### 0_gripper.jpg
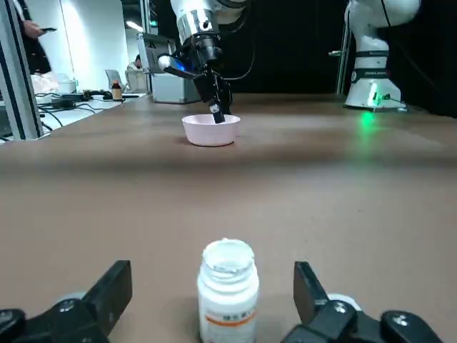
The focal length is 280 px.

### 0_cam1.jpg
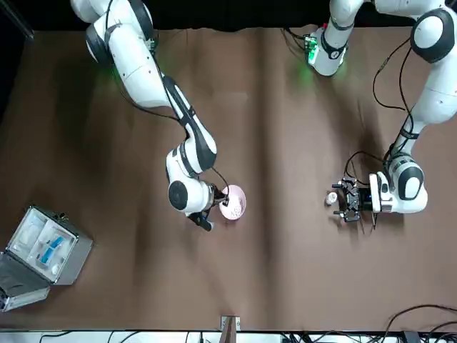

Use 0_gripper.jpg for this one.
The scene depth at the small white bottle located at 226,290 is 13.9 cm.
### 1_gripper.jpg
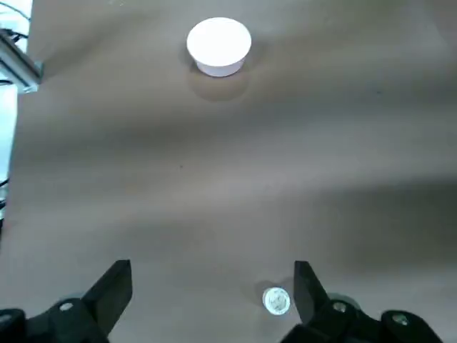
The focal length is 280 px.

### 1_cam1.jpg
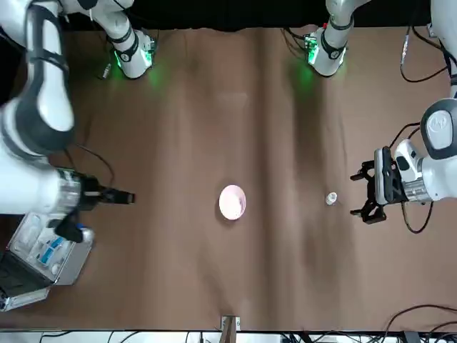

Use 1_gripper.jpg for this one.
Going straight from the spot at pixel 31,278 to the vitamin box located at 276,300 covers 36.8 cm.
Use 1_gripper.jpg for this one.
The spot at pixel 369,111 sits 51.4 cm from the camera.
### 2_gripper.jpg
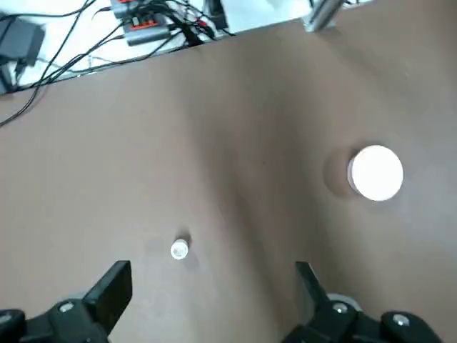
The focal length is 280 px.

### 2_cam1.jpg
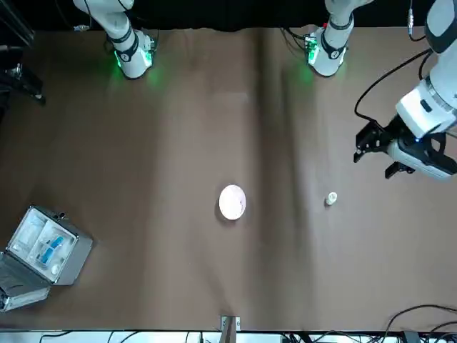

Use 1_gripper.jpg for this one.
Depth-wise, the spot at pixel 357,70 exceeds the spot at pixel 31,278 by 12.8 cm.
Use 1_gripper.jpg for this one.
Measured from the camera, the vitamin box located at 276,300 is 36.9 cm away.
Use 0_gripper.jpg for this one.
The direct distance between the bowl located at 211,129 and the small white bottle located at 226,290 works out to 41.2 cm.
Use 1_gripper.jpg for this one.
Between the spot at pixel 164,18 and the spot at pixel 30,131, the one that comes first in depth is the spot at pixel 30,131.
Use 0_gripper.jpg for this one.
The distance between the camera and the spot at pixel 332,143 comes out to 57.1 cm.
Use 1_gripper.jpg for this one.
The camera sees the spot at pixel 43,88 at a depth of 53.8 cm.
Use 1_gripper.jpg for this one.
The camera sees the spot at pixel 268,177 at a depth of 47.1 cm.
